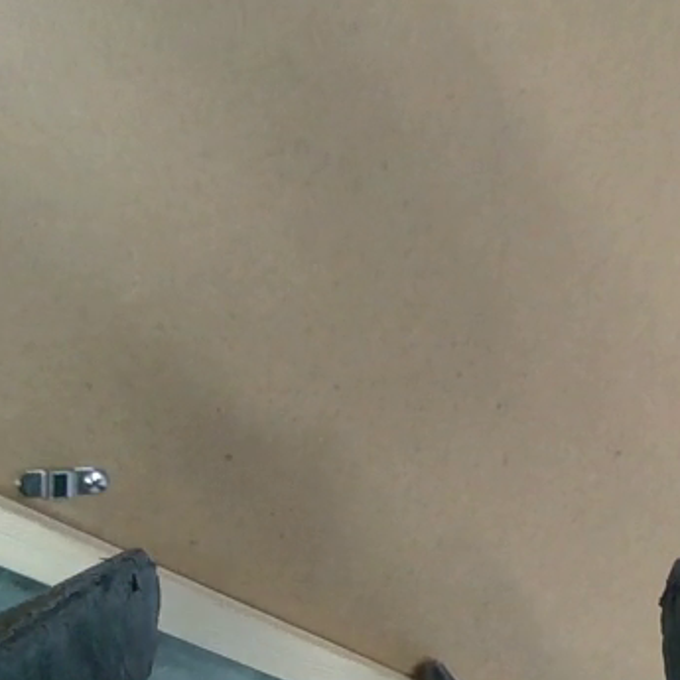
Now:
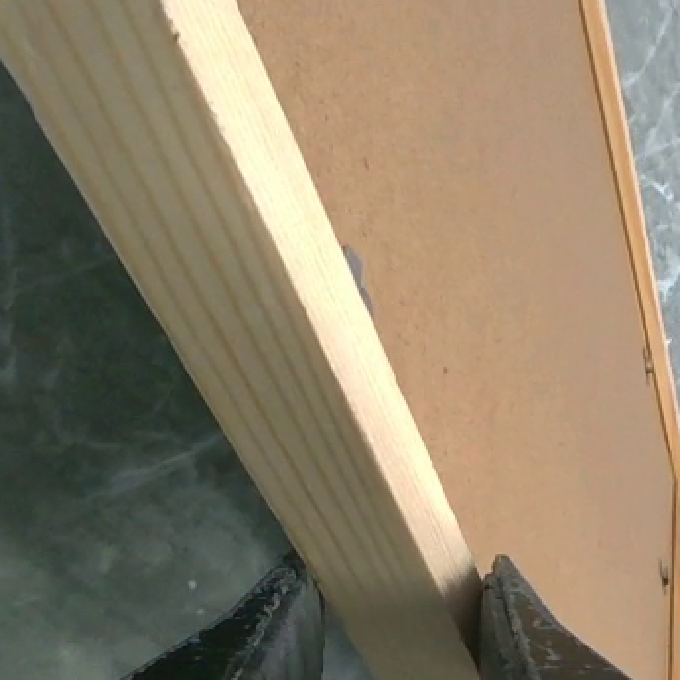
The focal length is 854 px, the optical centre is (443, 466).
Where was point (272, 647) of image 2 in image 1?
on the gripper
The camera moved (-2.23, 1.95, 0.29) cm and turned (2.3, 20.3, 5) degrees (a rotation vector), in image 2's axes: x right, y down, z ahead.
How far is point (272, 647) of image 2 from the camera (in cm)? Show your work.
In image 1: it moves with the camera, so can't triangulate
Depth by eye ≈ 10.0 cm
